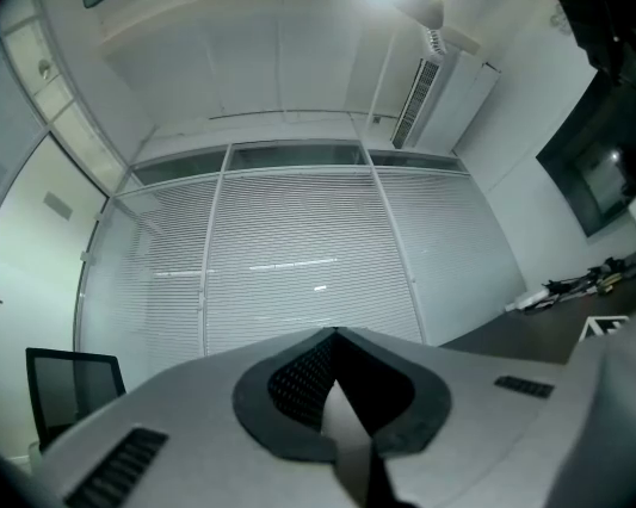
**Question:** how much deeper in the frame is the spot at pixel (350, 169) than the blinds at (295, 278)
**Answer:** 35.2 centimeters

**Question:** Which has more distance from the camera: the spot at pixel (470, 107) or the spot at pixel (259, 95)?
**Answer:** the spot at pixel (259, 95)

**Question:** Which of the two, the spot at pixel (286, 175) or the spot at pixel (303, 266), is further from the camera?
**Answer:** the spot at pixel (286, 175)

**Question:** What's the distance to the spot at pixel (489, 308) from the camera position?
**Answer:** 101.1 centimeters

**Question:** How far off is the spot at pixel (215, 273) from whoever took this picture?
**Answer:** 104.0 centimeters

